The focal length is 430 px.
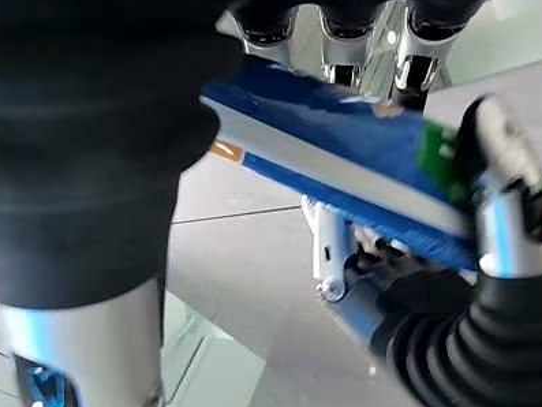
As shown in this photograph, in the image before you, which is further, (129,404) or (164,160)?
(129,404)

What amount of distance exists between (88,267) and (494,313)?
0.151m

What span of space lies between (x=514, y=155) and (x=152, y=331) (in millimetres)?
149

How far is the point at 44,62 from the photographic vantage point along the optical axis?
0.281 ft

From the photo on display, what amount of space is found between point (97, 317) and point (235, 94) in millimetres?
101

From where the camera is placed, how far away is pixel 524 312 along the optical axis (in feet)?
0.531

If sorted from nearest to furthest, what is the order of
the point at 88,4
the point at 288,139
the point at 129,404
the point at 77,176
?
1. the point at 88,4
2. the point at 77,176
3. the point at 129,404
4. the point at 288,139

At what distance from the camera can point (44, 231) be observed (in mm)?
116

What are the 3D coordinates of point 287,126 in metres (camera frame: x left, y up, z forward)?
(-0.007, 0.032, 0.182)

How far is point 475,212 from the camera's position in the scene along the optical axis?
0.179 m

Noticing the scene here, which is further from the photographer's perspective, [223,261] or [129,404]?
[223,261]

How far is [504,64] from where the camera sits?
0.557 m

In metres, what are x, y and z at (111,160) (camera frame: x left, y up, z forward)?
(0.038, 0.010, 0.107)

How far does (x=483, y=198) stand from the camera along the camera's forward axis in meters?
0.170

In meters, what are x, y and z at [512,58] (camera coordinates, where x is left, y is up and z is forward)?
(-0.309, 0.185, 0.546)

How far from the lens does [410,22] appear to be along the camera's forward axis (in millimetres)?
186

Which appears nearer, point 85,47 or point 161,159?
point 85,47

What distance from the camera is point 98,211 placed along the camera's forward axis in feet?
0.384

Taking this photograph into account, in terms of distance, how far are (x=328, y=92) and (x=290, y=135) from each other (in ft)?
0.094

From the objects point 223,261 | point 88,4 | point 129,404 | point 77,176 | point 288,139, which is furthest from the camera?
point 223,261

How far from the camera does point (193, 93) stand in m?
0.090

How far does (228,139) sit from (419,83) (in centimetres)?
10.5

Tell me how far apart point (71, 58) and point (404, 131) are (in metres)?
0.140
